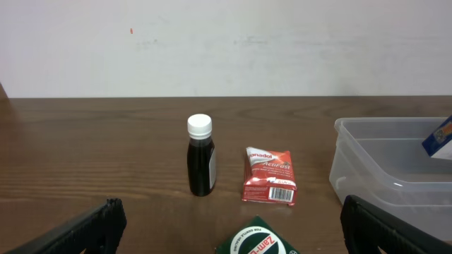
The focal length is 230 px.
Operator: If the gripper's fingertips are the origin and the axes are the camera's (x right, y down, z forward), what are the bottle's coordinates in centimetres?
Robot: (-3.1, -0.9, 18.8)
